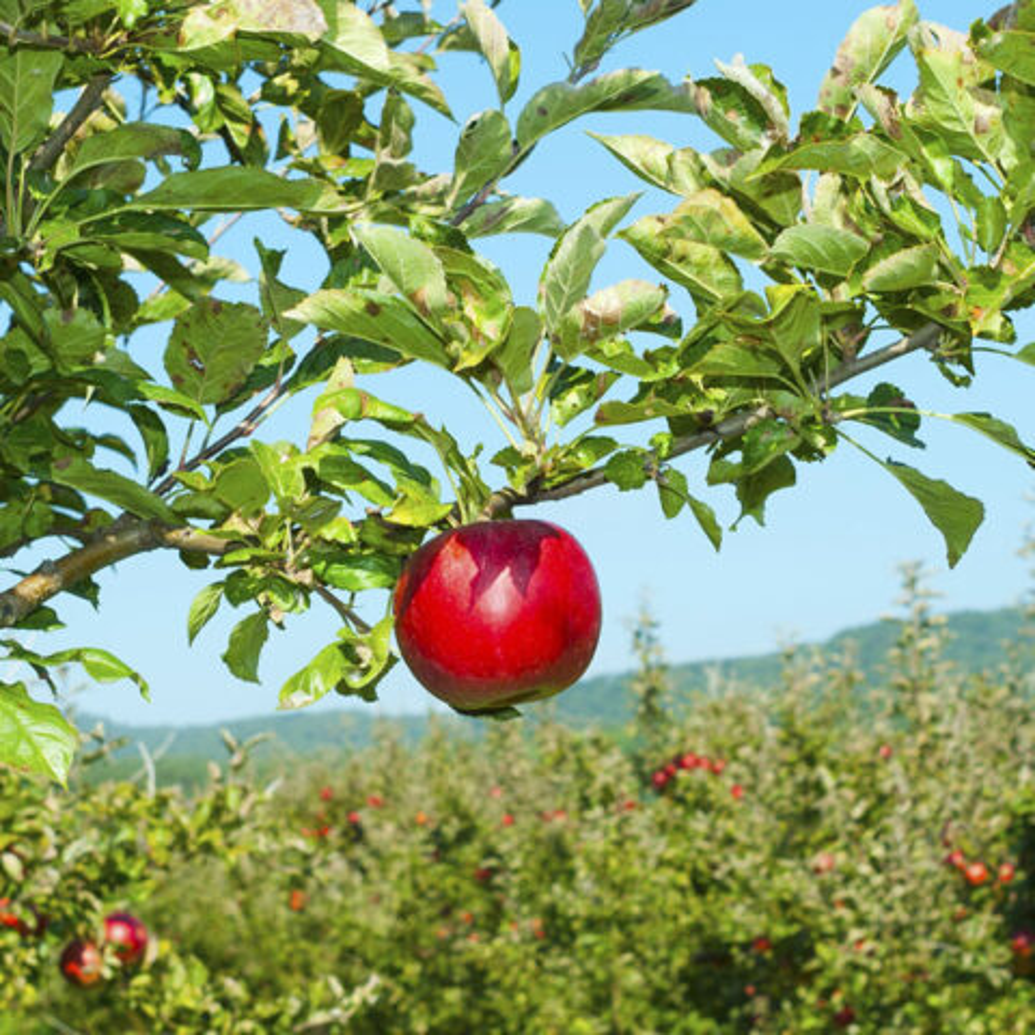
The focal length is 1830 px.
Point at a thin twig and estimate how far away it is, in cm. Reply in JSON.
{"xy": [714, 432], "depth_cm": 70.2}
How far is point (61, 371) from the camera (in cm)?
74.0
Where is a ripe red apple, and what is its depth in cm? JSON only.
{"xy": [497, 613], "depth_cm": 70.0}
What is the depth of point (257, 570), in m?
0.724
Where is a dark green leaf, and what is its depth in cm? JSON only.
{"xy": [236, 192], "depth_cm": 71.1}
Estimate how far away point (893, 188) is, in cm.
67.3
